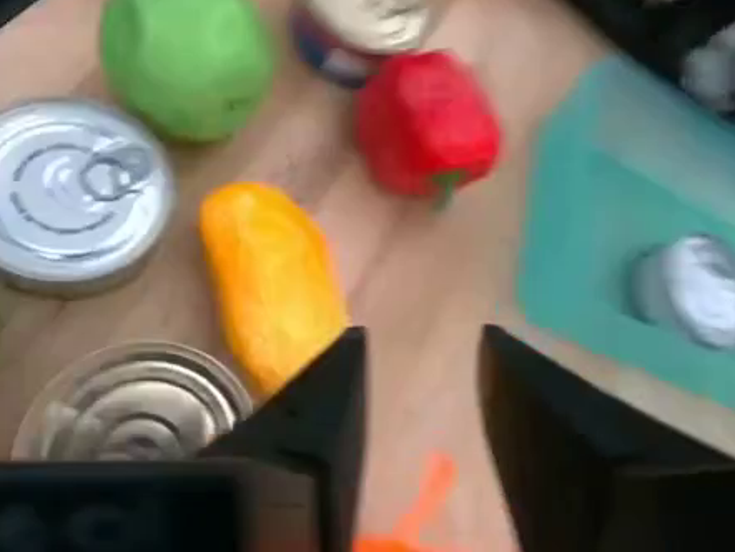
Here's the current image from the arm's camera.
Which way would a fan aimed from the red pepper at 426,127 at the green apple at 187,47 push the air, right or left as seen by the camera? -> left
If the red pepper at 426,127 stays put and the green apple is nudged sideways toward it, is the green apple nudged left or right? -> right
